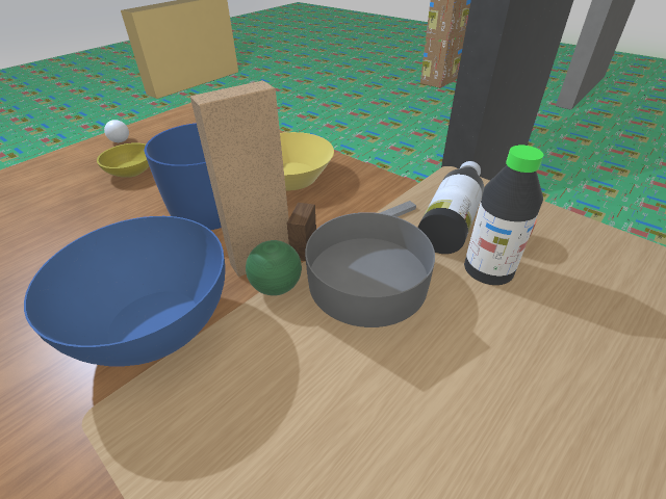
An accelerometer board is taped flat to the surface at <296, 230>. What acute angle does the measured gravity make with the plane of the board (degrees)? 0
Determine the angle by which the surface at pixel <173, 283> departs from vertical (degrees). 45
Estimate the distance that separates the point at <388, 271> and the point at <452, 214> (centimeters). 9.8
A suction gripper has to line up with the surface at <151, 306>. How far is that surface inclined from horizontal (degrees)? 0
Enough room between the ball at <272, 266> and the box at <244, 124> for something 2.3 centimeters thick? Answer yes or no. no
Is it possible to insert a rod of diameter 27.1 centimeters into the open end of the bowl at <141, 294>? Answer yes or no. no
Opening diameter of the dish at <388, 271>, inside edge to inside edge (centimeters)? 13.6
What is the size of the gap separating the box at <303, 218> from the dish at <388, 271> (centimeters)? 0.9
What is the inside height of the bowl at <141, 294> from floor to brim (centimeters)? 7.5
